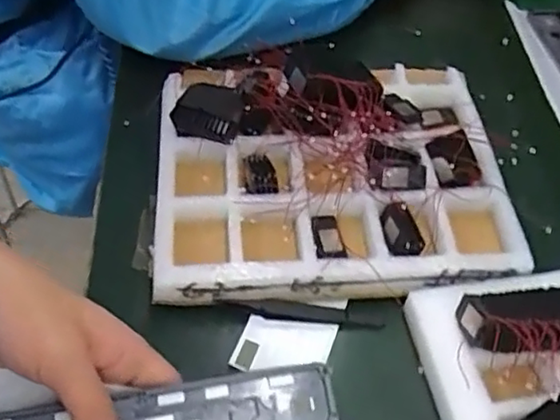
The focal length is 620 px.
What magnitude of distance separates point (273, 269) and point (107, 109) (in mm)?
349

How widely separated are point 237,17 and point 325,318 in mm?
269

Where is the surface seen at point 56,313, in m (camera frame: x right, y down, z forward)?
(-0.114, 0.053, 0.317)

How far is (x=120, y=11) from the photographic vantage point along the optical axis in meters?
0.50

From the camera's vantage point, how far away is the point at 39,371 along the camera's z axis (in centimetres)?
30.6

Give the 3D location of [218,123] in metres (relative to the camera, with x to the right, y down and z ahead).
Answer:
(-0.045, -0.063, 0.454)

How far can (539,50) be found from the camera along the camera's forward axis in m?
0.60

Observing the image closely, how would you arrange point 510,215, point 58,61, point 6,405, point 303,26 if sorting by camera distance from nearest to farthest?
point 6,405 → point 510,215 → point 303,26 → point 58,61

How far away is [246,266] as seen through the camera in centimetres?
39.9

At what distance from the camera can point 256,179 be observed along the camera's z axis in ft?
1.43

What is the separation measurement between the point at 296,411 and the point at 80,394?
0.386ft

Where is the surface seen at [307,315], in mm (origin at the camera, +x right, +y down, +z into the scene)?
(18, 70, 413)

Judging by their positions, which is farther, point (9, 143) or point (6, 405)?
point (9, 143)

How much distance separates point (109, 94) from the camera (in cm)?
65.6

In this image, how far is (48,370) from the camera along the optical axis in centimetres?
30.6

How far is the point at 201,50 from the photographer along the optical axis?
0.53 m

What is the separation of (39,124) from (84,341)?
0.44 meters

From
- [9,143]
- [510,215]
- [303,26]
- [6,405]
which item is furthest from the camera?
[9,143]

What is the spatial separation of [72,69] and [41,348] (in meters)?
0.41

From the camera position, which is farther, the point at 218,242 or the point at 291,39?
the point at 291,39

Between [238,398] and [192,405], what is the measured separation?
0.085 ft

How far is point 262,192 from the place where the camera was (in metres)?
0.44

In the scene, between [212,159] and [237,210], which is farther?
[212,159]
